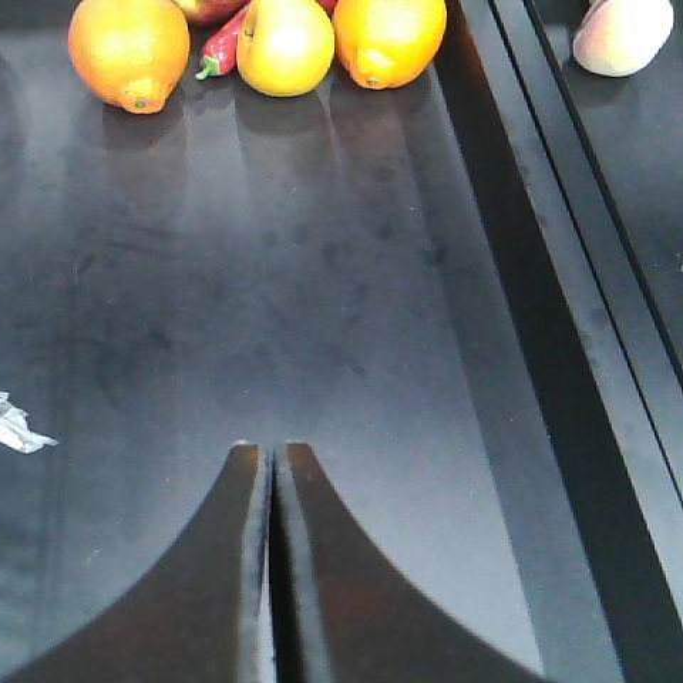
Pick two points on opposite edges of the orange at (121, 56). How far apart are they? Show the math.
Physical size ~ 8.9 cm
Edges: (70, 56), (187, 56)
Size in pixels = 187 - 70 = 117 px
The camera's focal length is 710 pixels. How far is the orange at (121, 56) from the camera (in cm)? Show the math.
Depth = focal length * physical size / size in pixels = 710 * 8.9 / 117 = 54.0 cm
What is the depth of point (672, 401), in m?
0.428
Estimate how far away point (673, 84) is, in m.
0.637
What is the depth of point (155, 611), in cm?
7.0
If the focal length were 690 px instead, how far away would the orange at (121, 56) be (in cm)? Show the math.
Depth = focal length * physical size / size in pixels = 690 * 8.9 / 117 = 52.5 cm
